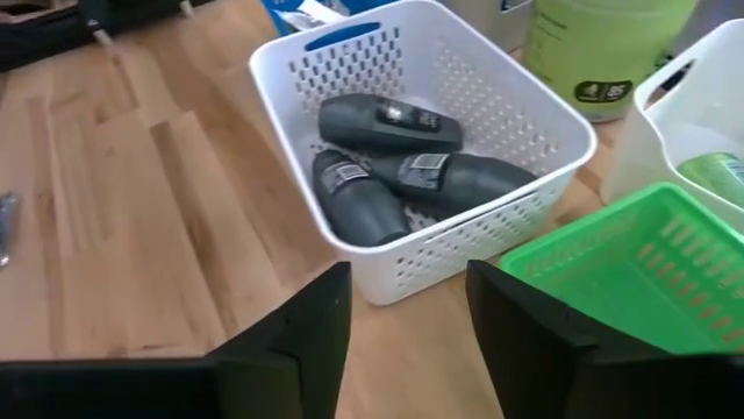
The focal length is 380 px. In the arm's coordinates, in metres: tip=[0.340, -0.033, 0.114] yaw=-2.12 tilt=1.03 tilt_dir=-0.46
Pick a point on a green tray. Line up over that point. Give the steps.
Green tray: at (651, 274)
Spot straight below the gripper: (429, 381)
Error right in the image ≈ 0.139 m
Error up in the image ≈ 0.057 m
Image right, in the arm's axes = (cos(yaw), sin(yaw)) = (cos(-2.12), sin(-2.12)) = (-0.522, -0.853)
Image up, in the arm's axes = (-sin(yaw), cos(yaw)) = (0.853, -0.522)
Move = error right × image right + error up × image up = 0.139 × (-0.522, -0.853) + 0.057 × (0.853, -0.522) = (-0.024, -0.148) m
New position = tip + move = (0.340, -0.033) + (-0.024, -0.148) = (0.316, -0.181) m
Distance to move = √((-0.024)² + (-0.148)²) = 0.150 m
Lined up before the move (within 0.02 m)? 0.150 ≥ 0.02, so no
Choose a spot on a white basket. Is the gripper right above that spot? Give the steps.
White basket: at (529, 111)
Spot straight below the gripper: (429, 381)
Error right in the image ≈ 0.073 m
Error up in the image ≈ 0.135 m
Image right, in the arm's axes = (cos(yaw), sin(yaw)) = (cos(-2.12), sin(-2.12)) = (-0.522, -0.853)
Image up, in the arm's axes = (-sin(yaw), cos(yaw)) = (0.853, -0.522)
Move = error right × image right + error up × image up = 0.073 × (-0.522, -0.853) + 0.135 × (0.853, -0.522) = (0.077, -0.133) m
New position = tip + move = (0.340, -0.033) + (0.077, -0.133) = (0.417, -0.166) m
Distance to move = √(0.077² + (-0.133)²) = 0.154 m
Lined up (within 0.02 m)? 0.154 ≥ 0.02, so no
